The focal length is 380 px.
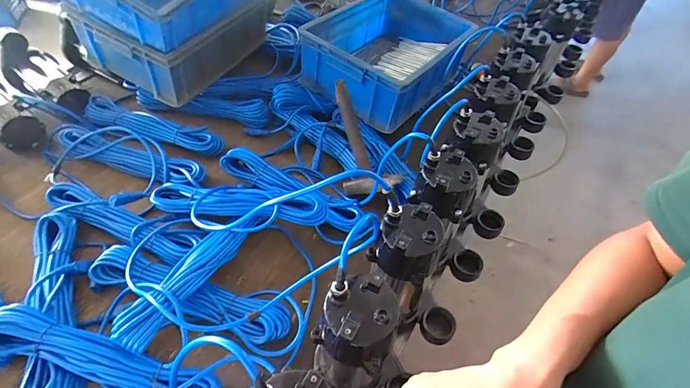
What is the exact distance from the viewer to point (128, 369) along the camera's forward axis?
53.3cm

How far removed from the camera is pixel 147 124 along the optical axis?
0.89 metres

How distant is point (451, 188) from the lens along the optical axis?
0.56 m

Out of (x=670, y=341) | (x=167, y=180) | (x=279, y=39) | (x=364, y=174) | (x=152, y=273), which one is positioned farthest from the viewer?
(x=279, y=39)

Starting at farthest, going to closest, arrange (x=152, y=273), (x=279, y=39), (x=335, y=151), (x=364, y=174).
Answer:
(x=279, y=39) > (x=335, y=151) > (x=152, y=273) > (x=364, y=174)

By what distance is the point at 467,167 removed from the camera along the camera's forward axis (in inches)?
23.66

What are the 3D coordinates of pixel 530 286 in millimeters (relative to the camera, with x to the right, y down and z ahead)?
(845, 422, 1707)

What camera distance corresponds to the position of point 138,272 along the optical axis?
2.130 ft

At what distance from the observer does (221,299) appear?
63.1 cm

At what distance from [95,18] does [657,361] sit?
1087 mm

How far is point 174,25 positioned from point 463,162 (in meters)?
0.64

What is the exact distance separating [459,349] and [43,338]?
131.8cm

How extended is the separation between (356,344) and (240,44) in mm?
891

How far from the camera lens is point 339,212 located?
0.76m

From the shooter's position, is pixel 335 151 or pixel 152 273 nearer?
pixel 152 273

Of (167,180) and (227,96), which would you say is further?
(227,96)

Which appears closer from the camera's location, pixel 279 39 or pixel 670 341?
pixel 670 341

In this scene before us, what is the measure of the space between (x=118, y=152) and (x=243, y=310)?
0.51 metres

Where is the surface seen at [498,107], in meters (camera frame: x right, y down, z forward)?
(0.292, -0.164, 0.714)

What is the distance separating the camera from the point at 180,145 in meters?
0.88

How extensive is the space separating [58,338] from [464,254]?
2.213 ft

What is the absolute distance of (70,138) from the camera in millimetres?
852

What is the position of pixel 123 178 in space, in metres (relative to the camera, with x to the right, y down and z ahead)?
(-0.526, -0.038, 0.893)
